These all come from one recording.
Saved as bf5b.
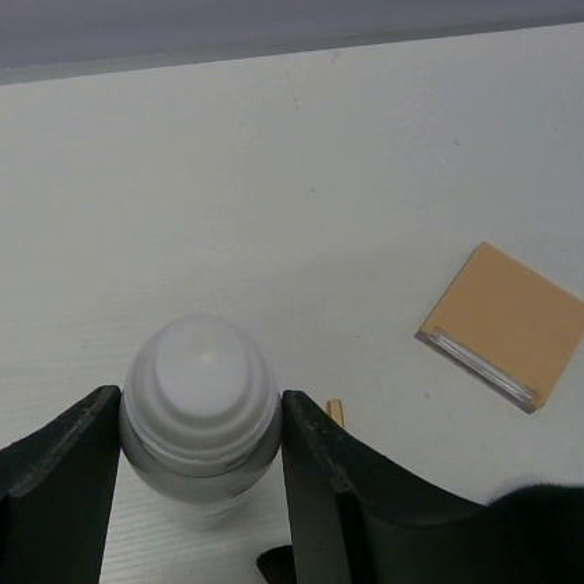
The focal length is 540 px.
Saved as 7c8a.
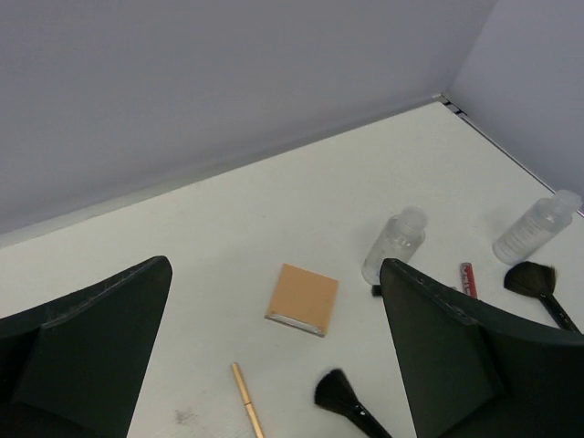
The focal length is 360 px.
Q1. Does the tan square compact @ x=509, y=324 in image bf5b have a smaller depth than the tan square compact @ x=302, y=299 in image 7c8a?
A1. Yes

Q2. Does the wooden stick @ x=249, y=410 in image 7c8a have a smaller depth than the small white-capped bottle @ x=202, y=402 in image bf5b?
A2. No

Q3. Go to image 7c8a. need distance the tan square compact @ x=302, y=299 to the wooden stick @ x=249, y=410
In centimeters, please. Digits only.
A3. 12.1

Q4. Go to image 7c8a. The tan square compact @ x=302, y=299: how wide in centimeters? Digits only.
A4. 6.6

